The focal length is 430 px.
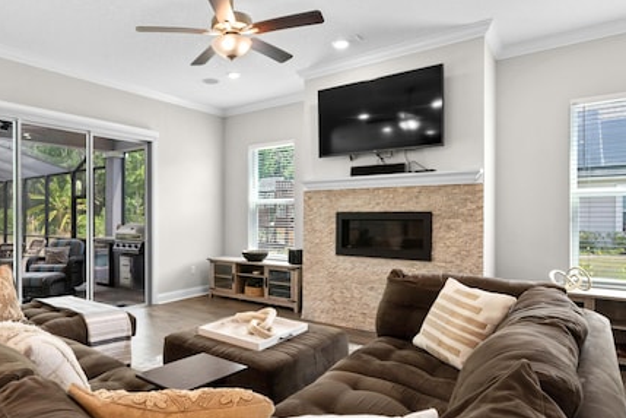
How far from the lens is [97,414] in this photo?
815 millimetres

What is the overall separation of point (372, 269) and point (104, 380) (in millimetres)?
3102

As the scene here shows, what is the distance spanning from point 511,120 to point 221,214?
411 cm

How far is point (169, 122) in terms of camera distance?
5.82 metres

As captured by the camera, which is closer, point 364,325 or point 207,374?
point 207,374

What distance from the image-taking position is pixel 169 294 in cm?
580

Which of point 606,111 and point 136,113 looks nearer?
point 606,111

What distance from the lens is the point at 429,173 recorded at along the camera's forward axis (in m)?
4.25

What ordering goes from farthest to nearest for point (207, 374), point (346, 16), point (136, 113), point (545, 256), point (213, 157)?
point (213, 157)
point (136, 113)
point (545, 256)
point (346, 16)
point (207, 374)

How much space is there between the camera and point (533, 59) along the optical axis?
180 inches

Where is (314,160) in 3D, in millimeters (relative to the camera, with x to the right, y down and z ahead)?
(-8, -558, 5013)

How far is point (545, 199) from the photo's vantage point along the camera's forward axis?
4.50 meters

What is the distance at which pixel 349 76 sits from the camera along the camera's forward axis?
15.7 feet

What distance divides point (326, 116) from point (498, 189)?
1.92 m

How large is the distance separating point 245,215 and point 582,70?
4285mm

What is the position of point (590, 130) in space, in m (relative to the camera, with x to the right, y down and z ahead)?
(2.50, -0.71, 4.39)

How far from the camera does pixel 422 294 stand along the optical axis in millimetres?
2718

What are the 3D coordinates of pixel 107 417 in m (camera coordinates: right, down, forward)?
(-0.41, 0.42, 0.81)

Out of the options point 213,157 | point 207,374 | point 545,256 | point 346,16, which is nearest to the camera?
point 207,374

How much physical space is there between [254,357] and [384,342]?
2.49 ft

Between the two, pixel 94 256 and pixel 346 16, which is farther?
pixel 94 256

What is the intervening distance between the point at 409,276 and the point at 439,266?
1514 mm

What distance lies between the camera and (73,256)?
4675 mm
